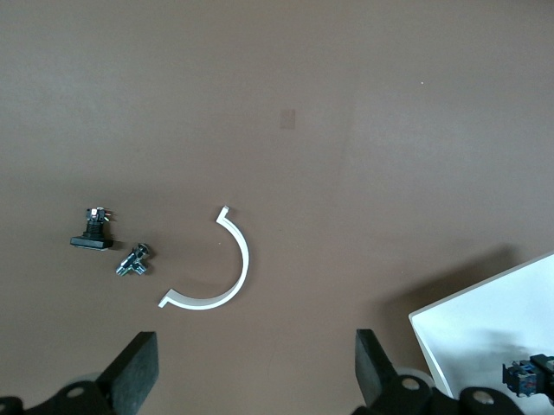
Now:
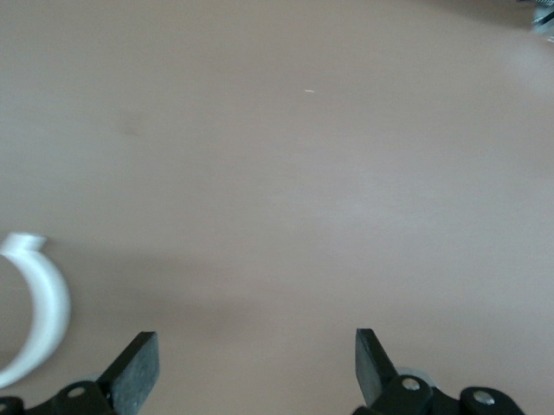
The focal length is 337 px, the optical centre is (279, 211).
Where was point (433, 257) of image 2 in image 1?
[515, 211]
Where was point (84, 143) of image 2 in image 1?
[253, 138]
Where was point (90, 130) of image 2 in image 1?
[256, 127]
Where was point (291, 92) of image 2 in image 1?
[408, 85]
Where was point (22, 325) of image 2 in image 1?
[222, 267]
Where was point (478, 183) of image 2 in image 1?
out of view
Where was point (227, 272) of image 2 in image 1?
[359, 228]
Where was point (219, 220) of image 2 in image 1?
[353, 190]
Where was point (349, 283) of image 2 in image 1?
[448, 232]
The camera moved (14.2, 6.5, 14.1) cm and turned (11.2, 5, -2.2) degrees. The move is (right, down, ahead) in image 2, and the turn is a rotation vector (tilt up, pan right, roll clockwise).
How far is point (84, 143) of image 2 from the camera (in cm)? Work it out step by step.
In image 1: (253, 138)
Lens distortion: small
Corrected for the turn = (253, 138) rotated by (-11.2, -5, 2.2) degrees = (226, 203)
Disparity in x = 226 - 84 = 142 px
Pixels from centre = 226 - 279 = -53 px
Depth = (focal length * move right - pixels from centre * move ahead) / disparity = (337 * 14.2 - (-53) * 14.1) / 142 = (4785.4 - (-747.3)) / 142 = 5532.7 / 142 = 39.0 cm
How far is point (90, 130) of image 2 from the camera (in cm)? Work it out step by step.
In image 1: (256, 127)
Lens distortion: small
Corrected for the turn = (256, 127) rotated by (-11.2, -5, 2.2) degrees = (229, 193)
Disparity in x = 229 - 90 = 139 px
Pixels from centre = 229 - 279 = -50 px
Depth = (focal length * move right - pixels from centre * move ahead) / disparity = (337 * 14.2 - (-50) * 14.1) / 139 = (4785.4 - (-705)) / 139 = 5490.4 / 139 = 39.5 cm
